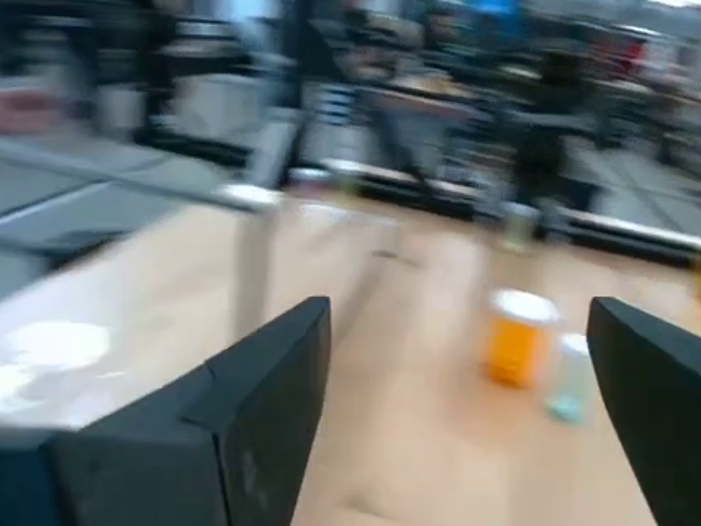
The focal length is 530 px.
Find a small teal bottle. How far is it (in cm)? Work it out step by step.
Position in the image: (569, 395)
Endpoints: (563, 420), (582, 334)
Apparent size = √((582 − 563)² + (420 − 334)²) = 88 px
Physical size ≈ 6.8 cm
Distance = focal length × physical size / apparent size = 530 × 6.8 / 88 = 41.0 cm
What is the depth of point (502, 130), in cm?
60.1
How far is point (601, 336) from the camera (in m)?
0.10
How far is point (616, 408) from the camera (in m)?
0.09
